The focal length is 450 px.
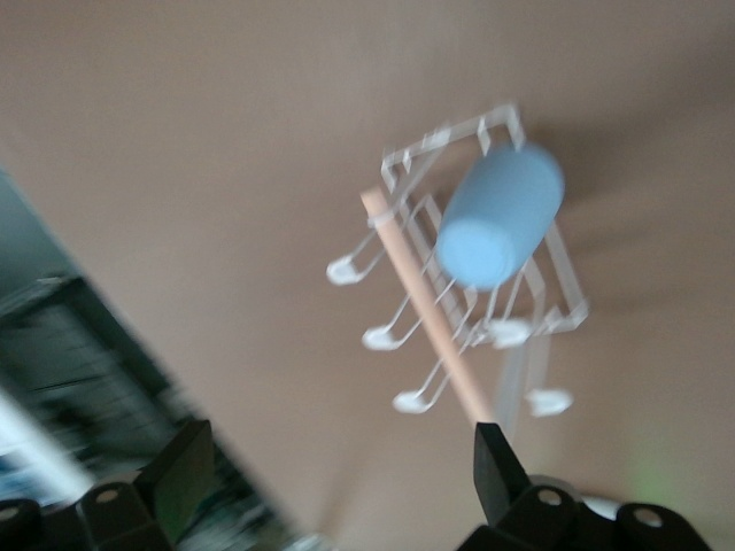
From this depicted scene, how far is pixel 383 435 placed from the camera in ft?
2.302

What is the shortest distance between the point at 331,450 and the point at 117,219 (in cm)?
50.9

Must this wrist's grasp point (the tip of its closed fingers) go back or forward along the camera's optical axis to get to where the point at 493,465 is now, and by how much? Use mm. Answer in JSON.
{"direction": "back", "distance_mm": 37}

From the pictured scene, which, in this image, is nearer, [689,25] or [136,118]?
[689,25]

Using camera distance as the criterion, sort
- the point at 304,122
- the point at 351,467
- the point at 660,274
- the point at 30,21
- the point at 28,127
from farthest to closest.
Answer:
the point at 351,467 > the point at 28,127 > the point at 30,21 > the point at 304,122 > the point at 660,274

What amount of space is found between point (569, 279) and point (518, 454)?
0.291 m

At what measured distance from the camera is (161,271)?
26.84 inches

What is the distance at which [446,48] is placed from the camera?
1.230 feet

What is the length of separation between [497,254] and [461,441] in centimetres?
44.5

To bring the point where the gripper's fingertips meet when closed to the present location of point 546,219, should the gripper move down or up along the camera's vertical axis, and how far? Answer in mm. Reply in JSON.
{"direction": "up", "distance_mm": 105}

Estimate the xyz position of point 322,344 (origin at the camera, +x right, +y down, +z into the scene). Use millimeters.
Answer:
(-70, 92, 638)

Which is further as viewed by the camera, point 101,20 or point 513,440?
point 513,440

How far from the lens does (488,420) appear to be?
13.52 inches

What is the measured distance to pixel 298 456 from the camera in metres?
0.831

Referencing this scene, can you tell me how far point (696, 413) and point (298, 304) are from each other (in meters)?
0.483

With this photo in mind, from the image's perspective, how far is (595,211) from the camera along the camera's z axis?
0.401 m

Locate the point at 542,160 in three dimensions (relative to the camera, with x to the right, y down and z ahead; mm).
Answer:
(125, -88, 324)

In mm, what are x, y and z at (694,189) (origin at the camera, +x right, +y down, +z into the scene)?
(266, -74, 362)

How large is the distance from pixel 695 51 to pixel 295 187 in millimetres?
376

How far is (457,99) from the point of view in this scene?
39.3 centimetres

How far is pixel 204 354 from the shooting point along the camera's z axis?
0.760 metres

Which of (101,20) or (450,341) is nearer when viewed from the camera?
(450,341)

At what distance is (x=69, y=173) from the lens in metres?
0.639

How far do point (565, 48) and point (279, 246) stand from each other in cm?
37.4

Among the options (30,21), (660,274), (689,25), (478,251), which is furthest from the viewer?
(30,21)

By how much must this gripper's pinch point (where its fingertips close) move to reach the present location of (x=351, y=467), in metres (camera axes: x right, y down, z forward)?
(-0.023, 0.269, 0.620)

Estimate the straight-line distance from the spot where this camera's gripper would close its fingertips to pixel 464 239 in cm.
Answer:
16.1
